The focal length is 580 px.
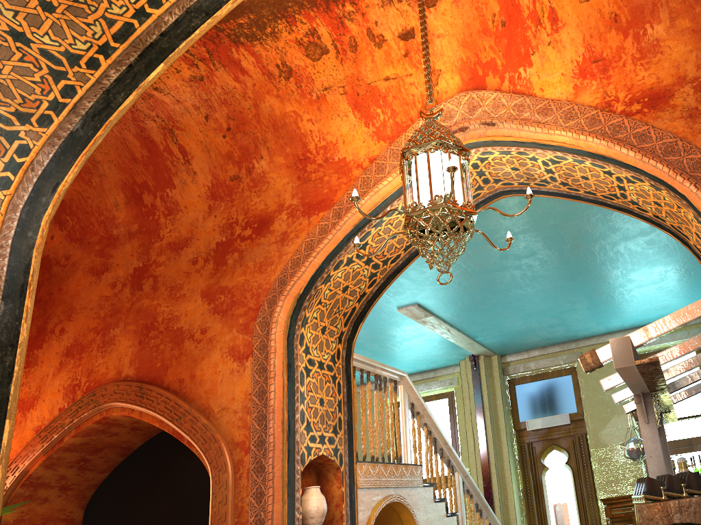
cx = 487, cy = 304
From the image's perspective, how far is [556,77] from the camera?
4.74 m

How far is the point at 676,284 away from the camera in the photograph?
9558 mm

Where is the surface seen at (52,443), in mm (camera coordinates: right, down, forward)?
(-4163, 1329, 5563)

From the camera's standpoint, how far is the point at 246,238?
5.51m

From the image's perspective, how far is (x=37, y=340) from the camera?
19.9 feet

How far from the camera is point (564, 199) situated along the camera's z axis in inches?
229

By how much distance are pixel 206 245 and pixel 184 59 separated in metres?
1.67

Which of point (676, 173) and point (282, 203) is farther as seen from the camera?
point (282, 203)

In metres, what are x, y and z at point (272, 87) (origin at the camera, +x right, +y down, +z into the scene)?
(-1.97, -1.92, 5.15)

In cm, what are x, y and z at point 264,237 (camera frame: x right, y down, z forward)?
(-212, -62, 544)

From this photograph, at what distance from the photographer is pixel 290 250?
209 inches

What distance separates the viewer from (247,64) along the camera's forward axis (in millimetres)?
5000

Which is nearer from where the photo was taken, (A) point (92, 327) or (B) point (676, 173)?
(B) point (676, 173)

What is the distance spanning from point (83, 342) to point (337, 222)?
2.99 meters

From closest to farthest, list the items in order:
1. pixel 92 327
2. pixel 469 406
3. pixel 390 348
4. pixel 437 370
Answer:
pixel 92 327 < pixel 390 348 < pixel 469 406 < pixel 437 370

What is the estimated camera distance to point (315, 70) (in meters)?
5.03

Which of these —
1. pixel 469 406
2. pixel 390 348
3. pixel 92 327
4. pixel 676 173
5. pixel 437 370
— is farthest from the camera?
pixel 437 370

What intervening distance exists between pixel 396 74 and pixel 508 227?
7.80ft

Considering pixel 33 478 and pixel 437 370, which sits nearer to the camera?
pixel 33 478

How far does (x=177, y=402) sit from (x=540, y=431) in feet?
26.8

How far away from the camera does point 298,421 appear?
16.5 feet

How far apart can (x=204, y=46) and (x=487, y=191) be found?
2751mm

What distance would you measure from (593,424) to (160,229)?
335 inches
